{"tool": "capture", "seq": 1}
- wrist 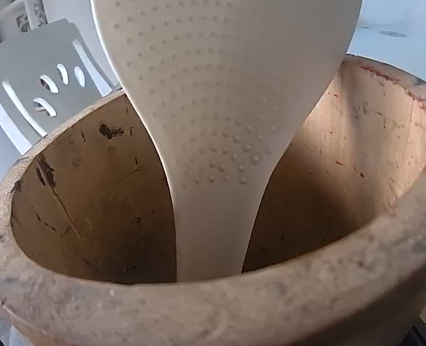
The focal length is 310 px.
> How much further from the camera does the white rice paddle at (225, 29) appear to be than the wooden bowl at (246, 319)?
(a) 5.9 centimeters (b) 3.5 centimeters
b
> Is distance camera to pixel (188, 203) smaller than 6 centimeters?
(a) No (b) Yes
a
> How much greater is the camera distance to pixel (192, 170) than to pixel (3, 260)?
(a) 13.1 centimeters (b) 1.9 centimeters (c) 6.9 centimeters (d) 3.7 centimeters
d
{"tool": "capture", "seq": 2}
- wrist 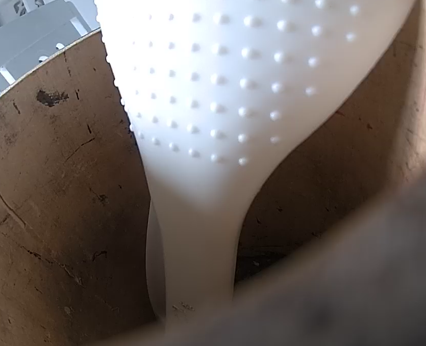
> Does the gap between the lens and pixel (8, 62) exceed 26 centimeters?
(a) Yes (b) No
a
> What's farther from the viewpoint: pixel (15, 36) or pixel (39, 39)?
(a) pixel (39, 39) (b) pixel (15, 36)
a
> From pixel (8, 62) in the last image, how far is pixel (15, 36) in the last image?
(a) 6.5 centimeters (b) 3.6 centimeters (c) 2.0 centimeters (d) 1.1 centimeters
a
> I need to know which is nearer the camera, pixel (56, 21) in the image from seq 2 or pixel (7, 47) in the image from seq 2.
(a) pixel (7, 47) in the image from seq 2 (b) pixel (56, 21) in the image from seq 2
a
